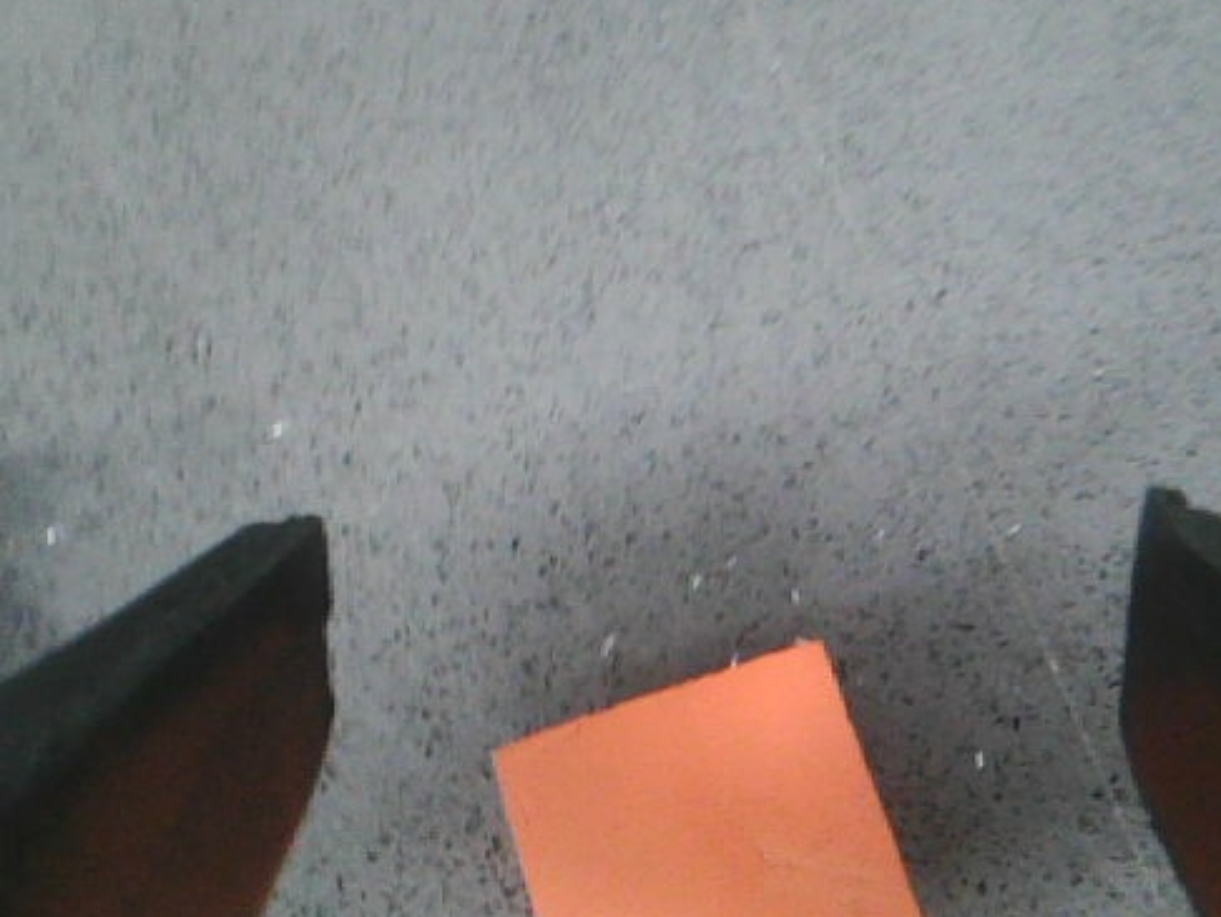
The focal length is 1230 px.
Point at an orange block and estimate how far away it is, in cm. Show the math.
Pixel: (699, 822)
Opposite edges: (536, 916), (877, 802)
Apparent span = √((877 − 536)² + (916 − 802)²) = 360 px
Physical span ≈ 5.6 cm
Distance = focal length × physical span / apparent span = 1230 × 5.6 / 360 = 19.1 cm
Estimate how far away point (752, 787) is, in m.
0.202
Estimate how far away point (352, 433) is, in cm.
29.6
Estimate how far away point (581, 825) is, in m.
0.198
